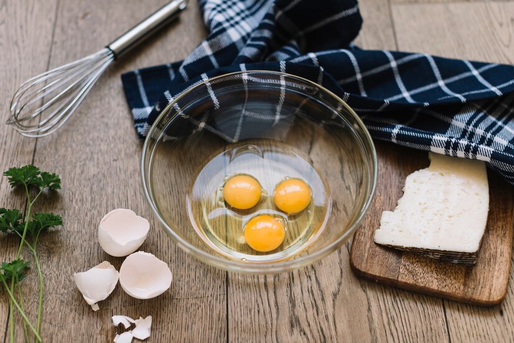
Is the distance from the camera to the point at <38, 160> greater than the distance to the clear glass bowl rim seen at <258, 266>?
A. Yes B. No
A.
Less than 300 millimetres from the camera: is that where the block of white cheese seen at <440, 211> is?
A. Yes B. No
B.
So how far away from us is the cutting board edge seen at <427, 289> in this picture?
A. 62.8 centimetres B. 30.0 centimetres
A.
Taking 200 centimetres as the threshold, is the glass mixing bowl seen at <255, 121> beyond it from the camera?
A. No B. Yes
A.
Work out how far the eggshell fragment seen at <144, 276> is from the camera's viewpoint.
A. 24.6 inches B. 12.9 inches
A.
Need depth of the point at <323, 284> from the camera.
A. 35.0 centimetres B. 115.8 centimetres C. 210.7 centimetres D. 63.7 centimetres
D.
